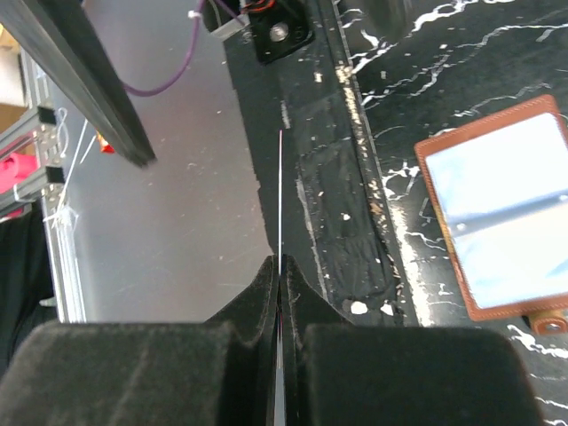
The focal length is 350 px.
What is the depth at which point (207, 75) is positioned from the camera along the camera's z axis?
0.435 meters

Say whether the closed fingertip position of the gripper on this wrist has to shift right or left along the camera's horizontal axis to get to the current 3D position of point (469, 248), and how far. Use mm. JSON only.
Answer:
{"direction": "right", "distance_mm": 154}

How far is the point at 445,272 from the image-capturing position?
0.304 metres

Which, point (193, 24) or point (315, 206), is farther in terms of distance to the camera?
point (193, 24)

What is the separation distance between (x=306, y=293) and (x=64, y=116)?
2.159 feet

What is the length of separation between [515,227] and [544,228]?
19 mm

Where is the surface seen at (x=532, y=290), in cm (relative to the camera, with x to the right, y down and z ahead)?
(18.8, 5.6, 26.2)

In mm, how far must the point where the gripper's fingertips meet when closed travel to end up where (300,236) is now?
225

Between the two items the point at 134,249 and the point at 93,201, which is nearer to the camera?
the point at 134,249

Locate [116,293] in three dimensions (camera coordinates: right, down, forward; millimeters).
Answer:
(-258, 118, 531)

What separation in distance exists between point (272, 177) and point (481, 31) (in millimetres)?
233

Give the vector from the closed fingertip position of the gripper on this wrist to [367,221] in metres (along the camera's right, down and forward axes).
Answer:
(0.083, -0.015, 0.192)

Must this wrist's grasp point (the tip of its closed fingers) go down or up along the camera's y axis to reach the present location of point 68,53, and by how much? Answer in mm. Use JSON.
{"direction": "up", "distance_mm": 55}

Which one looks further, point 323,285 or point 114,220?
point 114,220

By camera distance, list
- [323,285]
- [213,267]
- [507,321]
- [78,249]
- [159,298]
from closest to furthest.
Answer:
[507,321]
[323,285]
[213,267]
[159,298]
[78,249]

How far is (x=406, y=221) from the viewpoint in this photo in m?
0.320

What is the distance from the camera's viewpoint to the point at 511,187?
0.271 m

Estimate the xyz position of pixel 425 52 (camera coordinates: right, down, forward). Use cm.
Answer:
(12.7, -14.7, 31.0)

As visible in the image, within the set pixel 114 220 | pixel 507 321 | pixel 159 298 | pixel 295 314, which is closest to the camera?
pixel 295 314

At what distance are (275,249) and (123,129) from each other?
0.312m

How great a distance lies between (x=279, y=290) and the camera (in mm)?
101

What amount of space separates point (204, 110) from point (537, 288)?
390 mm

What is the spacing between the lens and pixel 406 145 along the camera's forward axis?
1.047 feet

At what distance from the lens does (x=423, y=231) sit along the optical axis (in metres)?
0.313

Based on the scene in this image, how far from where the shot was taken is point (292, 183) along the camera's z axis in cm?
37.8

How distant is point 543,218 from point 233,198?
0.302 metres

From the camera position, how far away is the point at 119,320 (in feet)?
1.761
